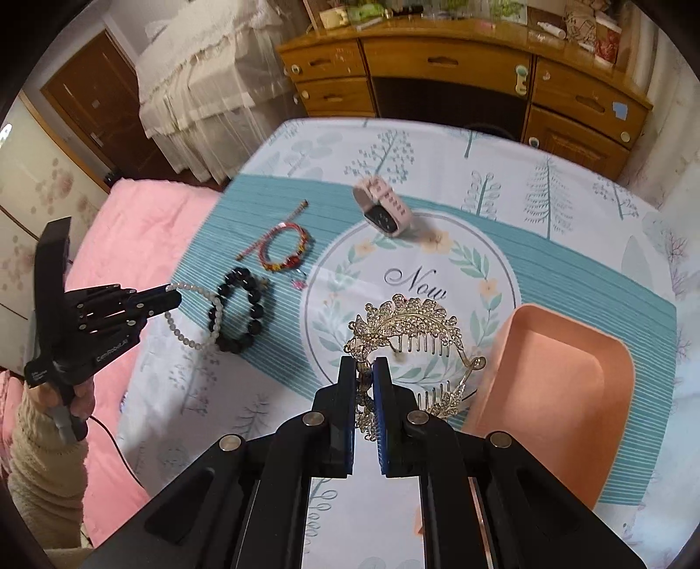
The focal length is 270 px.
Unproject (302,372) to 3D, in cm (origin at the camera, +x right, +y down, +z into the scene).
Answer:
(-5.4, 6.4, 23.2)

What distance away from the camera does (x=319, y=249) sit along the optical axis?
0.908 feet

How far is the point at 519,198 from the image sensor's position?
0.246m

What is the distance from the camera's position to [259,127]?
0.903m

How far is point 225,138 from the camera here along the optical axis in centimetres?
108.0

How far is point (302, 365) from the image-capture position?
9.23 inches

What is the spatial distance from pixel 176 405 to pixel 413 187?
38.2cm

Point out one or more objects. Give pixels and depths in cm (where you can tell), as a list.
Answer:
- black bead bracelet (239, 311)
- pink tray (565, 394): 16.7 cm
- gold tiara comb (407, 326): 14.5 cm

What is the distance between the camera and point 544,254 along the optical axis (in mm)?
217

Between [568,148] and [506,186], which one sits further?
[568,148]

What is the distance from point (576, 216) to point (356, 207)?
0.259 m

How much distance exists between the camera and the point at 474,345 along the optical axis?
206 mm

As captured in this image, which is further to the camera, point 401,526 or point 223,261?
point 223,261

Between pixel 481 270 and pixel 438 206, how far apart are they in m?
0.085

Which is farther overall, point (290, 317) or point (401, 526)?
point (290, 317)

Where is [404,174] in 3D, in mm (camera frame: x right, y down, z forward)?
(50, -150, 291)

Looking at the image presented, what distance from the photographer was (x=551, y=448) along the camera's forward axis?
0.153 meters

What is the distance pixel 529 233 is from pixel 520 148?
0.150m
